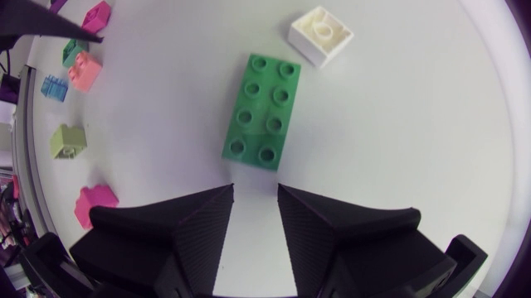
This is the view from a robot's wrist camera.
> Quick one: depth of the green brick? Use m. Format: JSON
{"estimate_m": 0.100}
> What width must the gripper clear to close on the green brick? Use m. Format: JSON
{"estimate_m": 0.030}
